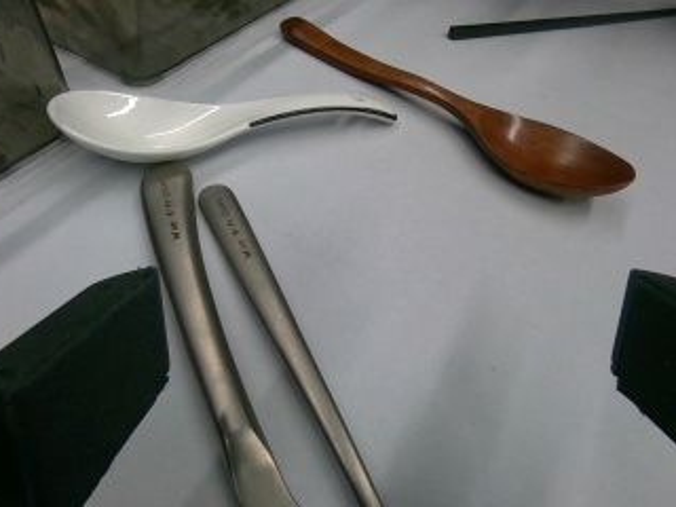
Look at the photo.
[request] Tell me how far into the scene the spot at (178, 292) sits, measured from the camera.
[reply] Maybe 14.1 centimetres.
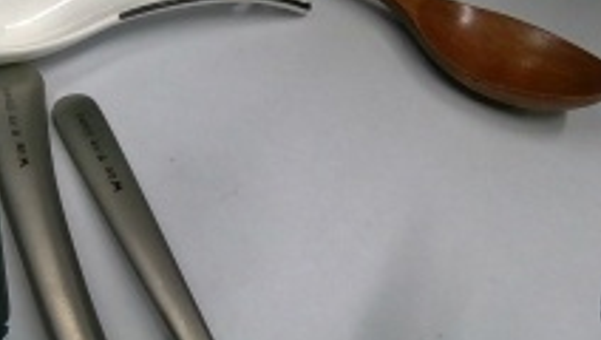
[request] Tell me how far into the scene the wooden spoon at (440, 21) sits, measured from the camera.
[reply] Maybe 21.1 centimetres.
